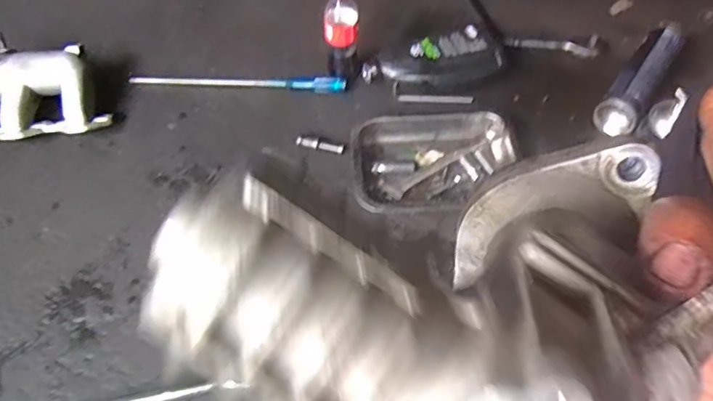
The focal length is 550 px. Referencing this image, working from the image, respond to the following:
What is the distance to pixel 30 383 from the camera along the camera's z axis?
2.335 ft

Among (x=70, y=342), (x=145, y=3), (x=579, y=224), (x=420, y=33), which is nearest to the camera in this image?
(x=579, y=224)

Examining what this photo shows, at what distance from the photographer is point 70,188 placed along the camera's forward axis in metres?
0.875

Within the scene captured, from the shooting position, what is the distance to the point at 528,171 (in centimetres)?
18.8

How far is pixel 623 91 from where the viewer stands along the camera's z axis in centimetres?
87.7

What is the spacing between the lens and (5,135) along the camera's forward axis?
0.910 metres

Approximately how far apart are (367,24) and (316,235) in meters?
1.048

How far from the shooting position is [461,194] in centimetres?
84.4

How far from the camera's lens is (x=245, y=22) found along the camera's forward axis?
1.078m

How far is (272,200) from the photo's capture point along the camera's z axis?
9.5 centimetres

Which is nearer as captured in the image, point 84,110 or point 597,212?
point 597,212

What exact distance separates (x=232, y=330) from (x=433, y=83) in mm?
886

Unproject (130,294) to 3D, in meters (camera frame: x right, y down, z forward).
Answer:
(-0.321, 0.133, 0.781)

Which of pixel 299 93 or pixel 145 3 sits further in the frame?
pixel 145 3

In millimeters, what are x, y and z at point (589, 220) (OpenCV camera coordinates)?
(76, 7, 180)

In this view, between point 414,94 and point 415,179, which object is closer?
point 415,179

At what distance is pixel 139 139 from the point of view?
931 millimetres

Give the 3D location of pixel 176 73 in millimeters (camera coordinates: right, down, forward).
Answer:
(-343, -243, 1048)

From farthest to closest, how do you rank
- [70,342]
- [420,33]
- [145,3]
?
1. [145,3]
2. [420,33]
3. [70,342]

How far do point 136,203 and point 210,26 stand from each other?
411 millimetres

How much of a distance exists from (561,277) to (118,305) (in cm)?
75.9

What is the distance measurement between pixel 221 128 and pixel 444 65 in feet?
1.296

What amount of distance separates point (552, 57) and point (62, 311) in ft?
2.939
